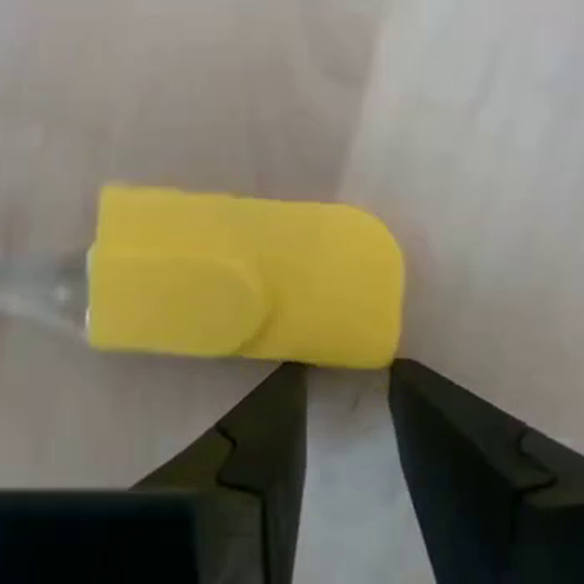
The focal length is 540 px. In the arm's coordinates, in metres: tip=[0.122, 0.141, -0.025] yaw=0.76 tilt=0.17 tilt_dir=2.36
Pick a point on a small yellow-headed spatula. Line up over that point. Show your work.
Small yellow-headed spatula: at (221, 276)
Spot straight below the gripper: (347, 374)
Error right in the image ≈ -0.024 m
Error up in the image ≈ 0.024 m
Image right, in the arm's axes = (cos(yaw), sin(yaw)) = (cos(0.76), sin(0.76)) = (0.725, 0.689)
Image up, in the arm's axes = (-sin(yaw), cos(yaw)) = (-0.689, 0.725)
Move = error right × image right + error up × image up = -0.024 × (0.725, 0.689) + 0.024 × (-0.689, 0.725) = (-0.034, 0.001) m
New position = tip + move = (0.122, 0.141) + (-0.034, 0.001) = (0.088, 0.142) m
Length of the move = √((-0.034)² + 0.001²) = 0.034 m
Lined up before moving (within 0.02 m)? 0.034 ≥ 0.02, so no
